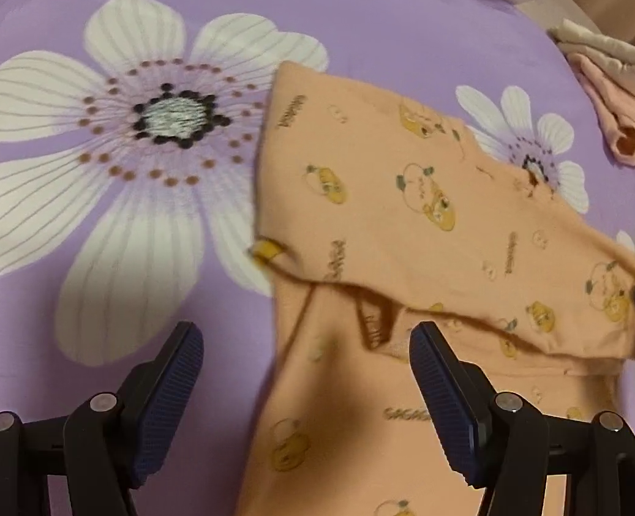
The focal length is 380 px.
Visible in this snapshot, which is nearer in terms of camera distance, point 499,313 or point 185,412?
point 185,412

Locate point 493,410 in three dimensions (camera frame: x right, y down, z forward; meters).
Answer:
(0.041, 0.036, 0.076)

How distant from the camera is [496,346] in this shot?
8.16 inches

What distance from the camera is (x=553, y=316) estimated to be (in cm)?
24.4

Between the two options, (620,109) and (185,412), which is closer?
(185,412)

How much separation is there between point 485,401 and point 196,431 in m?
0.108

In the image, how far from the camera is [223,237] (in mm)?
170

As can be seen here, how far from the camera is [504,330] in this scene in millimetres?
214

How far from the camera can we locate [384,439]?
158 mm

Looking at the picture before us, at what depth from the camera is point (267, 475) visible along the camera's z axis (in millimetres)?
130

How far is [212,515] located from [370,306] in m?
0.120

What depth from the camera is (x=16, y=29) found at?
0.149 m

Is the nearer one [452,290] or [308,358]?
[308,358]

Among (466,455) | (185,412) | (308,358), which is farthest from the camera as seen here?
(308,358)

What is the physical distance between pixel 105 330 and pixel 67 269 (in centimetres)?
3.1

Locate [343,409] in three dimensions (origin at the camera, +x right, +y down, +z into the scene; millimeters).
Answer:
(11, 67, 156)

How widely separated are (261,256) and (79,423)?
116 mm

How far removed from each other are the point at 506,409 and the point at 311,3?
327 millimetres

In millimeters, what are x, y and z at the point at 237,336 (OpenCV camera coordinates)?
(-34, 33, 155)

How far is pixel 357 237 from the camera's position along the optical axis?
18.9cm

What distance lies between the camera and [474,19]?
351 millimetres

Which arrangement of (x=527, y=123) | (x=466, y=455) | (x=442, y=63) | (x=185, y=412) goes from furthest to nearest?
(x=527, y=123) > (x=442, y=63) > (x=185, y=412) > (x=466, y=455)

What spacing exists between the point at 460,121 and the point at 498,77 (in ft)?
0.490
